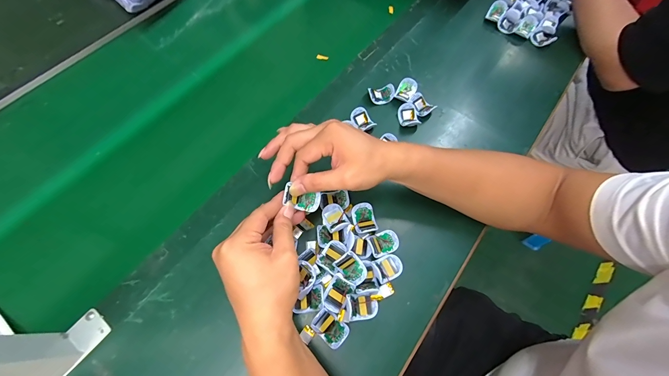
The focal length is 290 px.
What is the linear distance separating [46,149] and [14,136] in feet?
0.132

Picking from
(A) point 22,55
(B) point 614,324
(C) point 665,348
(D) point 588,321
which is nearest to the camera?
(C) point 665,348

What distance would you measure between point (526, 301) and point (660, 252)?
3.492 feet

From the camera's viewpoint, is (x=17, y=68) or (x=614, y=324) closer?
(x=614, y=324)

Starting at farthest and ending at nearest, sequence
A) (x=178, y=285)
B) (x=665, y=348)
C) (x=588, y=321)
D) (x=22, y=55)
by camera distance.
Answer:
(x=588, y=321)
(x=22, y=55)
(x=178, y=285)
(x=665, y=348)

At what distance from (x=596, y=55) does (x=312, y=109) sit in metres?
0.542

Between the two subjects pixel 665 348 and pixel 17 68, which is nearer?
pixel 665 348

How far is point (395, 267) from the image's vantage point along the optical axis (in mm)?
379

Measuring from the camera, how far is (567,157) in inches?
28.00

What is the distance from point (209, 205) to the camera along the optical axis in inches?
16.10

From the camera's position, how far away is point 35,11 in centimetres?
56.7

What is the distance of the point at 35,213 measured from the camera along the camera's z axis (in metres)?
0.462

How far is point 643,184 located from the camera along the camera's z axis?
27.4 centimetres

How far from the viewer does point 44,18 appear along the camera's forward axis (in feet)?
1.834

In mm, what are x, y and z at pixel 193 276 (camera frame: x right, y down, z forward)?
(-180, 112, 370)

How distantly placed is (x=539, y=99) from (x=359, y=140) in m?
0.413

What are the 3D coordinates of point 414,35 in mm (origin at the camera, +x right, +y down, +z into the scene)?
(155, -297, 563)

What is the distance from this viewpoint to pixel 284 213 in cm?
31.9

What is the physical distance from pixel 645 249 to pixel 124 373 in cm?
54.3

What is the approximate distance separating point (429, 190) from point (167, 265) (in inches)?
13.76

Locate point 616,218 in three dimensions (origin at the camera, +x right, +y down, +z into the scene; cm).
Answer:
(27.1, 2.9, 27.9)

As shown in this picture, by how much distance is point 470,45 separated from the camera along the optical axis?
57.2 cm

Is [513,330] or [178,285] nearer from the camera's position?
[178,285]
